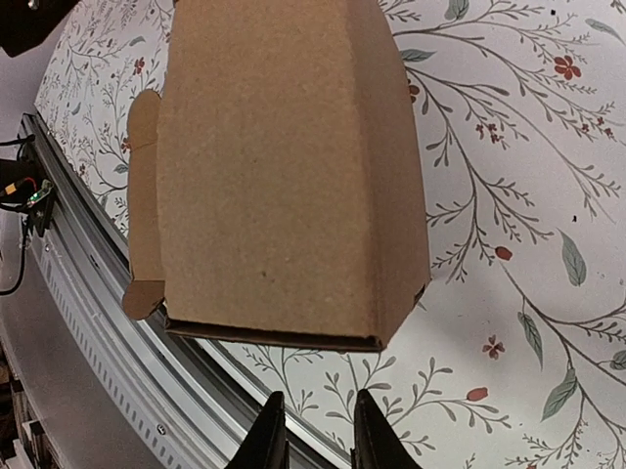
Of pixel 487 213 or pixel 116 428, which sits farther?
pixel 116 428

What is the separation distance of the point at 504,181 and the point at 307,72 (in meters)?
0.11

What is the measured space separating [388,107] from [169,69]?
6.4 centimetres

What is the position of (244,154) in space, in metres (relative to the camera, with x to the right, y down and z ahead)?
(-0.016, -0.017, 0.072)

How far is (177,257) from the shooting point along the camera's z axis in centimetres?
8.0

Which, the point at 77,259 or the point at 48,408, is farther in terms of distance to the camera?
the point at 48,408

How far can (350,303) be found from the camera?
0.06m

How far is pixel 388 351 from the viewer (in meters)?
0.16

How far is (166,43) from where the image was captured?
0.24m

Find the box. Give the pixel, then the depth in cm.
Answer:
(284, 166), 6.8 cm

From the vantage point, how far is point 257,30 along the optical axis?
0.07 metres

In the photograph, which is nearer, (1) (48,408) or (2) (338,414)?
(2) (338,414)

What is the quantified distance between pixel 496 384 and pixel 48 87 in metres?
0.65

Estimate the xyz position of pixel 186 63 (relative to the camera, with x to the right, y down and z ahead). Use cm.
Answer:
(-3.6, -4.7, 8.0)

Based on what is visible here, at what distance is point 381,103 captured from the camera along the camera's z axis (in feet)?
0.26

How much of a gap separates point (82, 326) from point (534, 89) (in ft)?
1.41

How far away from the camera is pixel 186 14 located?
0.267ft

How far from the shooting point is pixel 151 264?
0.762 ft
